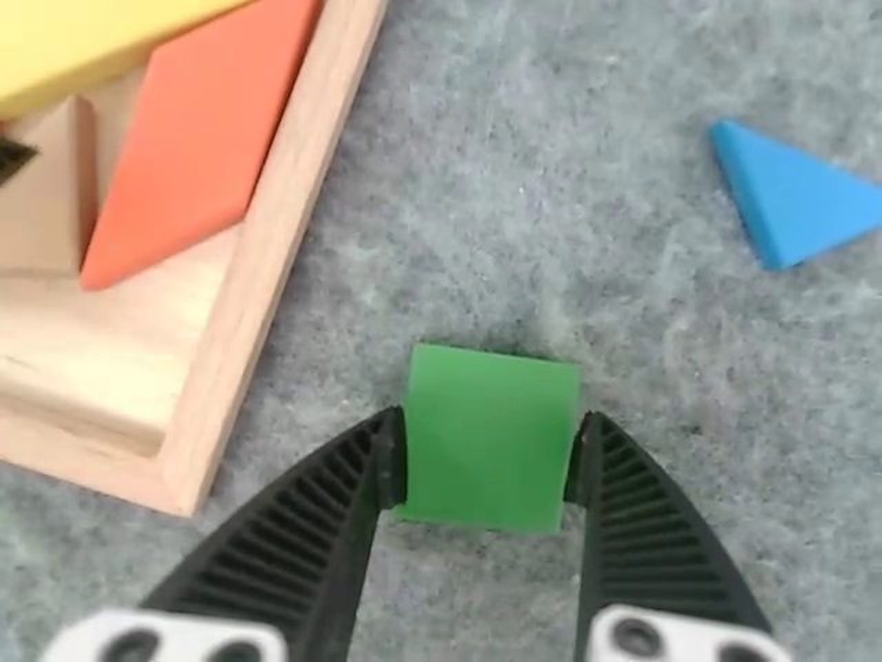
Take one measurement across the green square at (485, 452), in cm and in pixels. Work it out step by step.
Actual size: about 3.5 cm
Edges: (476, 524), (498, 354)
Apparent size = sqrt((498 - 476)^2 + (524 - 354)^2) = 171 px
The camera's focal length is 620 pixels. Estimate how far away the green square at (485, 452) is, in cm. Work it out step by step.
Distance from the camera = focal length * actual size / apparent size = 620 * 3.5 / 171 = 12.7 cm
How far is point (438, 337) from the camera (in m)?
0.139
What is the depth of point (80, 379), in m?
0.133
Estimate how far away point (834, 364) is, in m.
0.146
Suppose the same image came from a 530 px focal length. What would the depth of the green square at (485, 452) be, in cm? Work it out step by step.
Distance from the camera = focal length * actual size / apparent size = 530 * 3.5 / 171 = 10.8 cm
